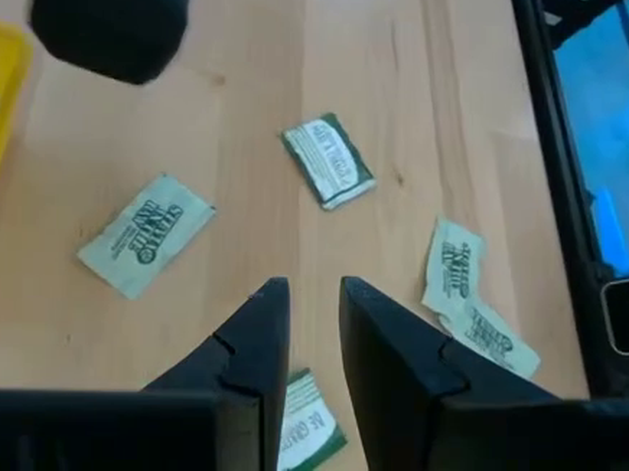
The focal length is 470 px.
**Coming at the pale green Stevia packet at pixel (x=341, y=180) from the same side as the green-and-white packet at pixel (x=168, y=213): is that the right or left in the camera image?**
left

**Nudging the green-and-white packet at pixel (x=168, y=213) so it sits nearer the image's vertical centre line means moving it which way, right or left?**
right

